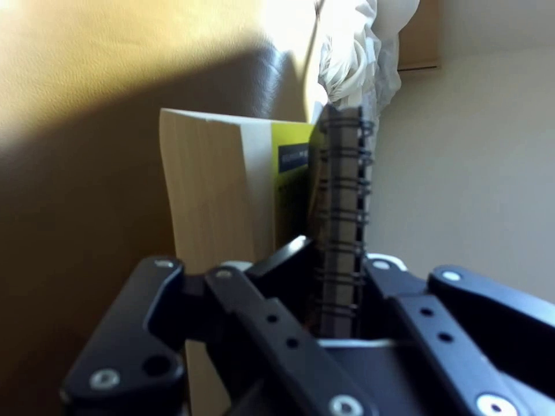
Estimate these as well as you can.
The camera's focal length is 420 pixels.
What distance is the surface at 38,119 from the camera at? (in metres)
0.223 m
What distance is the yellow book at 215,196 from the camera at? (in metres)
0.168 m
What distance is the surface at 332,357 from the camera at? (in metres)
0.088 m
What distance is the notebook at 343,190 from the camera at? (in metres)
0.128 m
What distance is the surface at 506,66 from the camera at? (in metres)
1.626 m
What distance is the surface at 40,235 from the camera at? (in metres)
0.214 m
